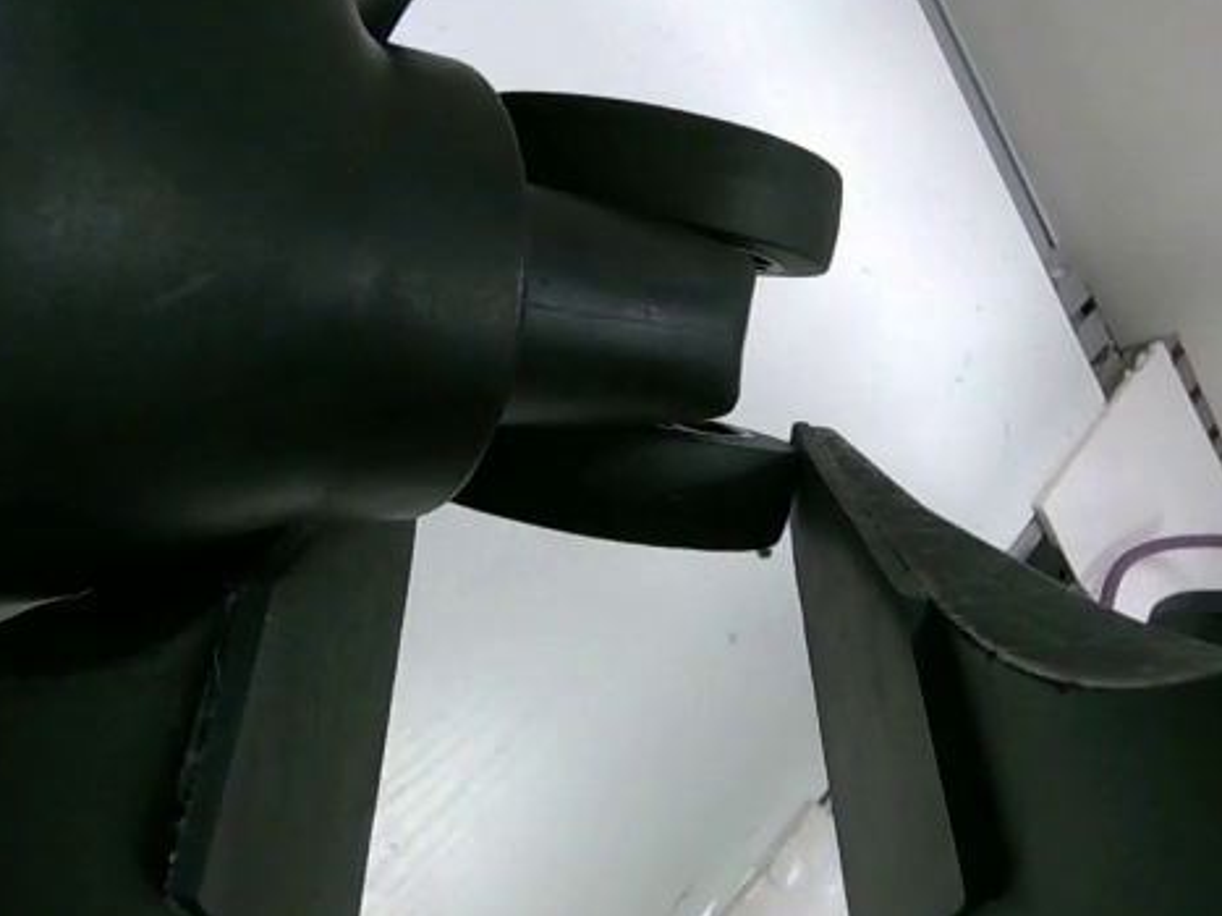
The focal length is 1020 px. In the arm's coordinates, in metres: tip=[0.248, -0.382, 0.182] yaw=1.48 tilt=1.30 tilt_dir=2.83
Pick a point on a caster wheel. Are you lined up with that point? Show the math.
Caster wheel: pixel (679, 189)
Where the gripper would land if lowered straight down: (609, 437)
Offset right in the picture ≈ -0.012 m (as if seen from straight overhead; perspective puts the point's pixel right of the landing spot)
Offset up in the picture ≈ 0.023 m
Picture right, in the arm's axes = (cos(yaw), sin(yaw)) = (cos(1.48), sin(1.48)) = (0.091, 0.996)
Picture up, in the arm's axes = (-sin(yaw), cos(yaw)) = (-0.996, 0.091)
Move = offset right * picture right + offset up * picture up = -0.012 * (0.091, 0.996) + 0.023 * (-0.996, 0.091) = (-0.024, -0.010) m
Goal = tip + move = (0.248, -0.382) + (-0.024, -0.010) = (0.224, -0.392) m
Distance to move = sqrt((-0.024)^2 + (-0.010)^2) = 0.026 m
Lined up (within 0.02 m)? 0.026 >= 0.02, so no
